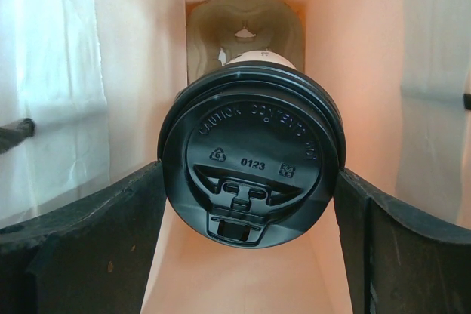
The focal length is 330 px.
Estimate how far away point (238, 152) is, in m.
0.136
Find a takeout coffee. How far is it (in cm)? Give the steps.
Position in the image: (251, 151)
Endpoints: (191, 227), (311, 79)
Span in the image = sqrt((311 - 191)**2 + (227 - 79)**2) = 191 px
Physical span ~ 8.5 cm
Distance from the camera = focal length * physical span / span in the image = 330 * 8.5 / 191 = 14.7 cm
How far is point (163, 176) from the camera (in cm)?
14.0
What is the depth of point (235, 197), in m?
0.142
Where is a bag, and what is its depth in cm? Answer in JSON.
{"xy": [368, 65], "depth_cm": 18.0}
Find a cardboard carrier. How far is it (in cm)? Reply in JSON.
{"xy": [244, 23], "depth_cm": 28.5}
